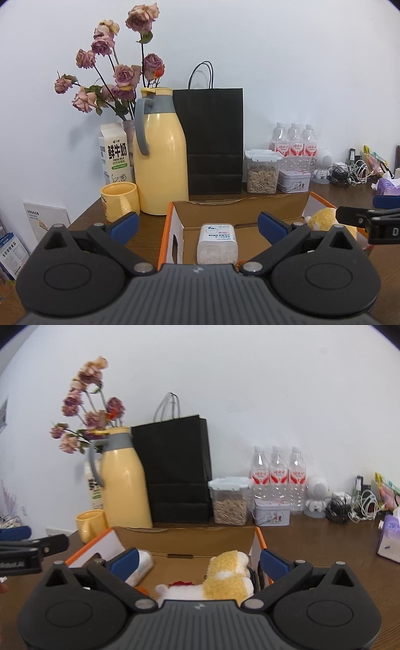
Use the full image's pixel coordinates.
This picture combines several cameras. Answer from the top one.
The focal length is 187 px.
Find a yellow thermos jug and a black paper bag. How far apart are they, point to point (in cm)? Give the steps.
Yellow thermos jug: at (159, 160), depth ≈ 42.5 cm
Black paper bag: at (213, 142), depth ≈ 56.2 cm
Difference in the image plane ≈ 14.4 cm
Depth difference = 56.2 − 42.5 = 13.7 cm
Straight-line distance = √(difference in the image plane² + depth difference²) = √(14.4² + 13.7²) = 19.9 cm
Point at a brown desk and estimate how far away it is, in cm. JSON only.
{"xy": [150, 225], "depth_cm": 41.2}
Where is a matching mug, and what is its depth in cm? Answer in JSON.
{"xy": [120, 200], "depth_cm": 38.6}
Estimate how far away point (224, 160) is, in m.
0.569
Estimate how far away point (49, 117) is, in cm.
65.2
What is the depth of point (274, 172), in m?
0.552
